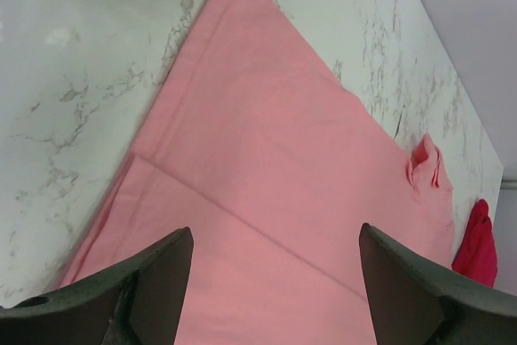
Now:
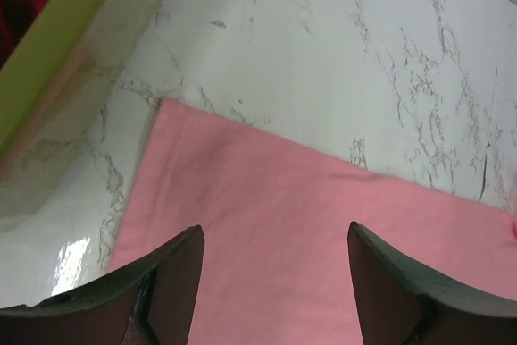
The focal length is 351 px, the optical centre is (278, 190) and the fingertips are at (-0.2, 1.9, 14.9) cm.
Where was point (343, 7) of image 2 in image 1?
out of view
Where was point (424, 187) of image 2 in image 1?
[368, 114]
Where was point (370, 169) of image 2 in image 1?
[342, 85]
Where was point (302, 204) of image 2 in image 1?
[301, 86]
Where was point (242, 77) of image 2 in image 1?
out of view
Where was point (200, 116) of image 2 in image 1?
out of view
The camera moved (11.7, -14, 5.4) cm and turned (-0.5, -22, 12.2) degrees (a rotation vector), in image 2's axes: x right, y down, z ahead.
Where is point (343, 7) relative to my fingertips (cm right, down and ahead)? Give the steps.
Same point in image 1: out of view, so can't triangulate
Estimated depth ≈ 31.2 cm
Right of the camera ≈ 5.8 cm
Down from the camera ≈ -16.5 cm
From the fingertips = (right, down, depth) - fingertips = (5.8, -16.5, 31.2) - (-0.2, 1.9, 14.9) = (6.0, -18.4, 16.3) cm
Is that point where the fingertips would close? no
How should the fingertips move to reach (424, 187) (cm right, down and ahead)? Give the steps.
Same point in image 1: (368, 114)
Lens distortion: small
Without the rotation = (368, 114) rotated by (0.5, 22, -12.2) degrees = (511, 59)
Shift in y = 59 - 187 = -128 px
Pixels from centre = 59 - 190 = -131 px
Depth = (focal length · move down - pixels from centre · move ahead) / shift = (351 · (-14) - (-131) · 5.4) / (-128) = (-4914 - (-707.4)) / (-128) = -4206.6 / (-128) = 32.9 cm
Right of the camera = (x - centre x) · depth / focal length = (424 - 278) · 32.9 / 351 = 13.7 cm
Down from the camera = (y - centre y) · depth / focal length = (187 - 190) · 32.9 / 351 = -0.3 cm
From the fingertips = (right, down, depth) - fingertips = (13.7, -0.3, 32.9) - (-0.2, 1.9, 14.9) = (13.9, -2.2, 18.0) cm
Is that point where the fingertips would close? no
